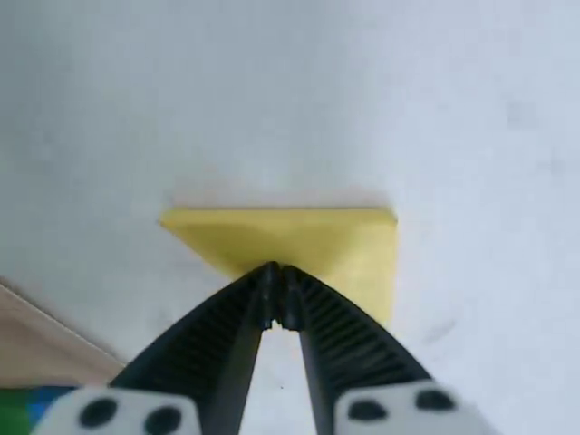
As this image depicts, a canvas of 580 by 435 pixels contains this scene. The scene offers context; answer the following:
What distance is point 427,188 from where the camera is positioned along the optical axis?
10.6cm

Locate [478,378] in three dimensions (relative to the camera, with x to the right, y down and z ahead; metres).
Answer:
(0.060, 0.054, 0.137)

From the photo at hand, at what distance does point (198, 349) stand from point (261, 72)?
65mm

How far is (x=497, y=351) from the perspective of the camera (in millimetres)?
131

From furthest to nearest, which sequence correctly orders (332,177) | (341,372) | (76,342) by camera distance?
1. (76,342)
2. (332,177)
3. (341,372)

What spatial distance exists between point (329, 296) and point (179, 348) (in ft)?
0.127

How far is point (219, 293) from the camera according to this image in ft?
0.362

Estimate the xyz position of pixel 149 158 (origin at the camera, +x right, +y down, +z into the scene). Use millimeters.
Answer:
(-39, -16, 107)

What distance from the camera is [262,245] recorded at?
11.6cm

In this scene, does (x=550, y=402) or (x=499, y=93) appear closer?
(x=499, y=93)

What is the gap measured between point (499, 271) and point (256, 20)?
9.3 centimetres

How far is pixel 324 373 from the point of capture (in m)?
0.087

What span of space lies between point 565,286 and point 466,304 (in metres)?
0.028

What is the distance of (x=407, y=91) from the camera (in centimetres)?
9.5

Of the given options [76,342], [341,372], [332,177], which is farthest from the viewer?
[76,342]

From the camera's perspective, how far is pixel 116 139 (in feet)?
0.345

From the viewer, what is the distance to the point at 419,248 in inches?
4.53

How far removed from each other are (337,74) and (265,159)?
0.027 metres

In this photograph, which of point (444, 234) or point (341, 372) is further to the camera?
point (444, 234)

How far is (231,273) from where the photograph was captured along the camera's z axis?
12.4cm

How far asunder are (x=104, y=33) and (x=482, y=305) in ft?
0.407

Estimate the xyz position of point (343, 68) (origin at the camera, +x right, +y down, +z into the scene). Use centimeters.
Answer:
(1.0, -3.4, 9.4)
